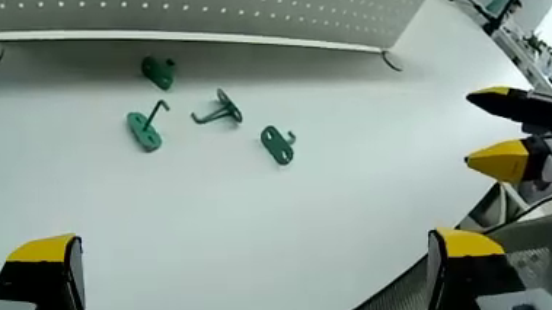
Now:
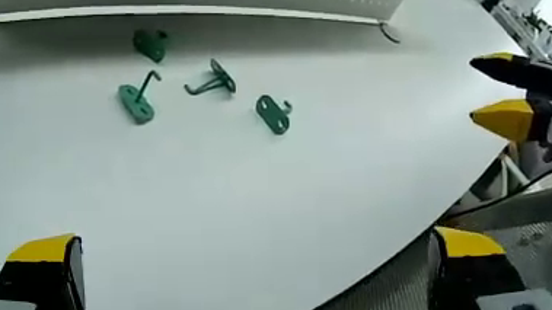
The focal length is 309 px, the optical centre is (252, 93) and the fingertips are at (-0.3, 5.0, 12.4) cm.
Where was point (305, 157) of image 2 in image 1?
[307, 188]
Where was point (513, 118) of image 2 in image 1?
[508, 161]
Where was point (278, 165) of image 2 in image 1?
[282, 195]
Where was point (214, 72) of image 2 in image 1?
[221, 101]
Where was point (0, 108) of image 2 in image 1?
[7, 126]
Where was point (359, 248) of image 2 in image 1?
[357, 276]
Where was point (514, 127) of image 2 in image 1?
[510, 169]
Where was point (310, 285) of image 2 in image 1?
out of view
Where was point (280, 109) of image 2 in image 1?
[285, 140]
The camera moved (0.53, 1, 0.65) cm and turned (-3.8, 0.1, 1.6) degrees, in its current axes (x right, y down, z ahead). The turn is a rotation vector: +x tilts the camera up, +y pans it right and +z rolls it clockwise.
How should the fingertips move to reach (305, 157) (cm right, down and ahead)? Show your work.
Same point in image 1: (307, 188)
Lens distortion: small
With the camera's turn undone = (307, 188) rotated by (3.8, -0.1, -1.6) degrees = (308, 164)
Disparity in y = 164 - 157 = 7 px, too small to triangulate
Depth by eye ≈ 30.6 cm
Right of the camera ≈ 5.3 cm
Down from the camera ≈ 6.5 cm
Offset = (right, down, depth) - fingertips = (5.3, 6.5, 30.6) - (-0.3, 5.0, 12.4) = (5.6, 1.5, 18.2) cm
Would the fingertips close on that exact spot? no
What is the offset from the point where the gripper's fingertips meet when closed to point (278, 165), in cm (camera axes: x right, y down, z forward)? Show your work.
Same point in image 1: (282, 195)
Lens distortion: small
With the camera's turn undone = (282, 195) rotated by (3.8, -0.1, -1.6) degrees = (283, 172)
Disparity in y = 172 - 165 = 7 px, too small to triangulate
Depth by eye ≈ 29.1 cm
Right of the camera = (x - centre x) * depth / focal length = (278 - 252) * 29.1 / 309 = 2.4 cm
Down from the camera = (y - centre y) * depth / focal length = (165 - 93) * 29.1 / 309 = 6.8 cm
Offset = (right, down, depth) - fingertips = (2.4, 6.8, 29.1) - (-0.3, 5.0, 12.4) = (2.7, 1.8, 16.7) cm
Would the fingertips close on that exact spot? no
